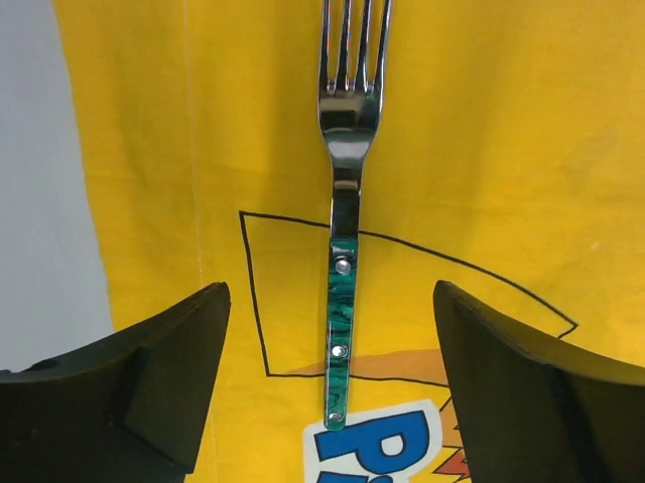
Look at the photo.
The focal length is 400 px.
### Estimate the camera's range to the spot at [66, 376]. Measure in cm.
6.2cm.

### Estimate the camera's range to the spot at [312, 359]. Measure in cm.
20.0cm.

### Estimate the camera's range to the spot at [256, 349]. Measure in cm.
19.5cm.

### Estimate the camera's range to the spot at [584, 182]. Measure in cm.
16.9cm.

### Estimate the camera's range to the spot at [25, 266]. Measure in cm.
16.8cm.

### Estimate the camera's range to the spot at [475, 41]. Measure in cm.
14.2cm.

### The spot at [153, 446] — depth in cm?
The depth is 8.8cm.

